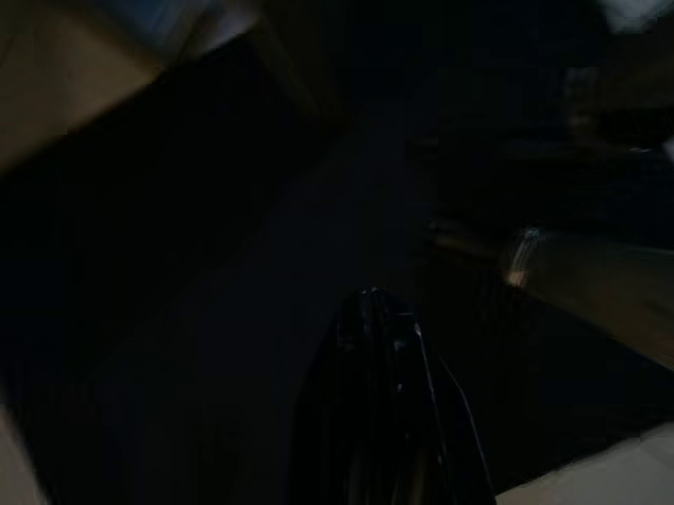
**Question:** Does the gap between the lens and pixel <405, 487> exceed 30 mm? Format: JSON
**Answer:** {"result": true}

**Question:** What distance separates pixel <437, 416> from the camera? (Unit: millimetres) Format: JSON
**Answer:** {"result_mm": 72}

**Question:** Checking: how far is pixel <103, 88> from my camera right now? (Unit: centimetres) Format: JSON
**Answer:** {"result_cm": 80.6}

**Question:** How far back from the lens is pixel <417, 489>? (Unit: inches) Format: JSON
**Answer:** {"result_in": 2.5}

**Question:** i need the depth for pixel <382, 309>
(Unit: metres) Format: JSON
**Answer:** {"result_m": 0.095}

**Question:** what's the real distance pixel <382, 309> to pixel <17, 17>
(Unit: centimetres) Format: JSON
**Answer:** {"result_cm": 109.9}

